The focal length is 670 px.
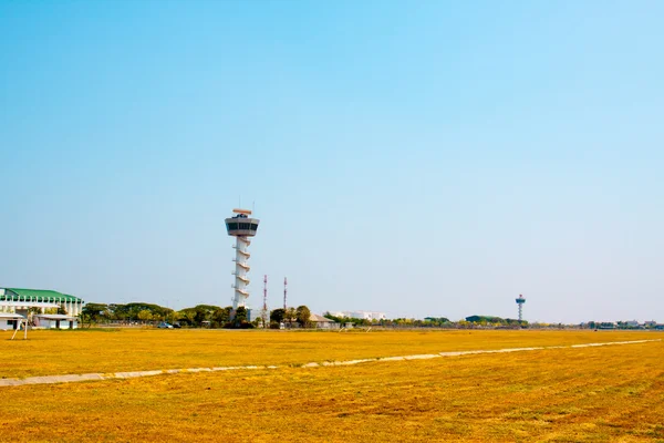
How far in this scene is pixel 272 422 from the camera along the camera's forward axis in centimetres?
1991

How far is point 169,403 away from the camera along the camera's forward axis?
23.6m

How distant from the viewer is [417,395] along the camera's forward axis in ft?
87.1

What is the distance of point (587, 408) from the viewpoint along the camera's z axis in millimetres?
23391

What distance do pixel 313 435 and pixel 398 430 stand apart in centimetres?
260

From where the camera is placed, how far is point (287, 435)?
17750 mm

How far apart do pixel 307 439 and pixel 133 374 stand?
18473mm

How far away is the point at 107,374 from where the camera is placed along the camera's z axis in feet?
108

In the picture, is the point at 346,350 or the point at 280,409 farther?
the point at 346,350

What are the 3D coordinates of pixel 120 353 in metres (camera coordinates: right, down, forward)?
(-15.99, 9.98, 50.28)

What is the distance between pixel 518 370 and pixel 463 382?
895 cm

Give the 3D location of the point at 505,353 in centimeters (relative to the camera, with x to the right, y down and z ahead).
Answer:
(1517, 1158, 5838)

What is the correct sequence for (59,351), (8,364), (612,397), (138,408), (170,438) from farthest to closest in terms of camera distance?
1. (59,351)
2. (8,364)
3. (612,397)
4. (138,408)
5. (170,438)

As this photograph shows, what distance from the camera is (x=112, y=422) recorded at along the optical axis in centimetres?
1952

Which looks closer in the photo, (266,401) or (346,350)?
(266,401)

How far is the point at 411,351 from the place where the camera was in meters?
61.4

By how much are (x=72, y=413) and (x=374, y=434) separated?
982 cm

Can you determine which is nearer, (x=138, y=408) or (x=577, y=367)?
(x=138, y=408)

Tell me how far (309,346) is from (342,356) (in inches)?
801

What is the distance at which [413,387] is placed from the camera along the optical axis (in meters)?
29.8

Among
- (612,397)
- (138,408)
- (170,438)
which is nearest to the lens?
(170,438)

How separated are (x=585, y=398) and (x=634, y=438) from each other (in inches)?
346

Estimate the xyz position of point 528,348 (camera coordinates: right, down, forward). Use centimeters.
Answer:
(2096, 1352, 7112)
